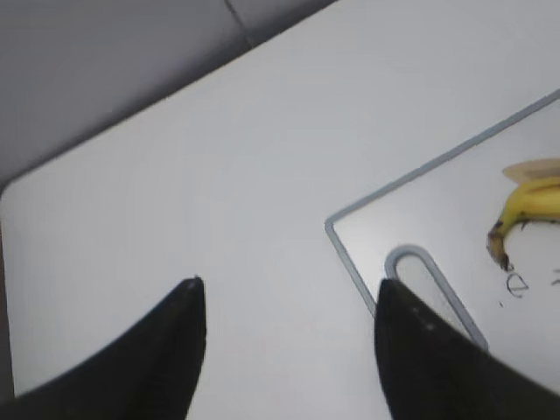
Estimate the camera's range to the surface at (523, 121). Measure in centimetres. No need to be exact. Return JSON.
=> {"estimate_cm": 39}
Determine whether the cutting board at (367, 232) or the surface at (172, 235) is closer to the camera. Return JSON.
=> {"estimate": "cutting board at (367, 232)"}
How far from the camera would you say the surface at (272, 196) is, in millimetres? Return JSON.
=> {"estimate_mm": 442}
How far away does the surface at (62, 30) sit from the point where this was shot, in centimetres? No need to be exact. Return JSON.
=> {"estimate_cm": 44}
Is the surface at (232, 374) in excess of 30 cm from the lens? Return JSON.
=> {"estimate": true}
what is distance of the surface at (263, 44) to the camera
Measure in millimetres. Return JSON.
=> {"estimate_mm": 523}
